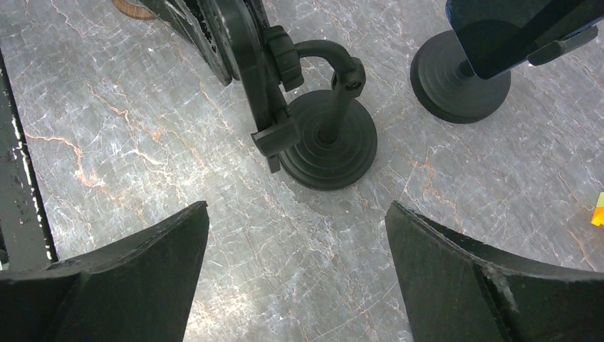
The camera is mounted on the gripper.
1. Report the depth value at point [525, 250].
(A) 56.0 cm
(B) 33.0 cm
B
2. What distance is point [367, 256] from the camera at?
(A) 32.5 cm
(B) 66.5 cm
A
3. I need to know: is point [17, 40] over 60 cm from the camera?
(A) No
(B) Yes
A
